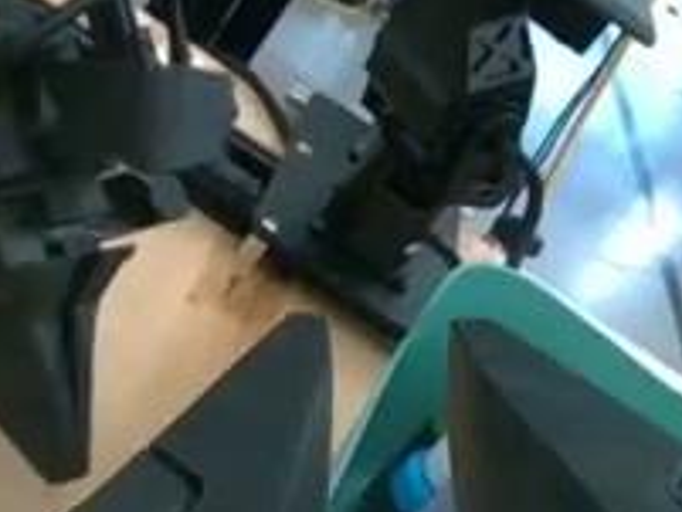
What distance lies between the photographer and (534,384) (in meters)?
0.089

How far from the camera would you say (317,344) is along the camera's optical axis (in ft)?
0.320

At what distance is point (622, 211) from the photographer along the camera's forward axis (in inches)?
149.77

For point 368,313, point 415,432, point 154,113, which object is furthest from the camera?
point 368,313

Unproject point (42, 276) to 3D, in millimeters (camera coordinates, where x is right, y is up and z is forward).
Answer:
(-89, -6, 328)

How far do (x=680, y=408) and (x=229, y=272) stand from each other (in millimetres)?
227

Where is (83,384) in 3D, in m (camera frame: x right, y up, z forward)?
(-0.084, -0.041, 0.357)

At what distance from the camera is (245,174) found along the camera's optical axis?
24.15 inches

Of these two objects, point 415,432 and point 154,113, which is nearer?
point 154,113

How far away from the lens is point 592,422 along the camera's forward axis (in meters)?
0.082

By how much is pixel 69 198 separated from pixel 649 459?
0.914 feet

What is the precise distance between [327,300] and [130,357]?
0.149m

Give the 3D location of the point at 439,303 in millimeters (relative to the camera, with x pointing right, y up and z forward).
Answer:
(39, -18, 444)

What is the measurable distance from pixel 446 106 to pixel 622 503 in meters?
0.474

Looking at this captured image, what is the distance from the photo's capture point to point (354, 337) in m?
0.591

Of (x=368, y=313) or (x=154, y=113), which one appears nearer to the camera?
(x=154, y=113)

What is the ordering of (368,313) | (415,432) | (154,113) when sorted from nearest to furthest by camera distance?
(154,113), (415,432), (368,313)

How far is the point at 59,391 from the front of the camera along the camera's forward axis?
0.342 meters

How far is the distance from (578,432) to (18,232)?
0.854 ft

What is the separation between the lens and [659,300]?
338.9 centimetres

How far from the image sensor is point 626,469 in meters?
0.074

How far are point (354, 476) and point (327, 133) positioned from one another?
0.329m
